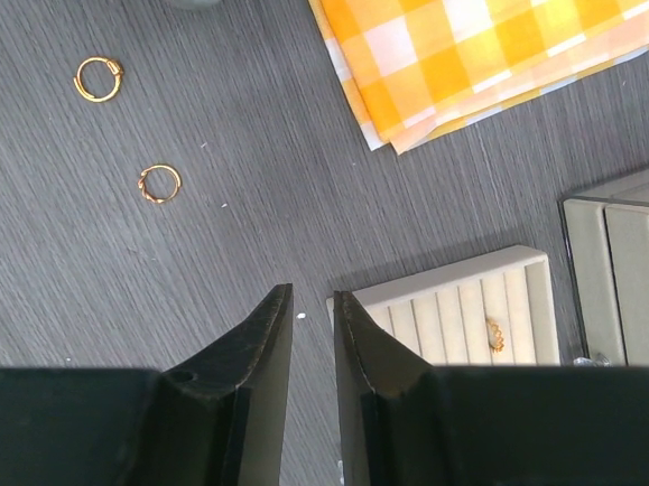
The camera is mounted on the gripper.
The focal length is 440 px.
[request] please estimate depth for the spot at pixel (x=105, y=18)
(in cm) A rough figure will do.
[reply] 22 centimeters, roughly.
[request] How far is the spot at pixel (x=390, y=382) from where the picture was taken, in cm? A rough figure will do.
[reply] I'd say 7 centimeters.
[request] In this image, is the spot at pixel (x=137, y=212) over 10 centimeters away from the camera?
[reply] Yes.
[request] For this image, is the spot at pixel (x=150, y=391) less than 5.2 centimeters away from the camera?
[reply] Yes.
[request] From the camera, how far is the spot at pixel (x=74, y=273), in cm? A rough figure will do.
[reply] Close to 24 centimeters.
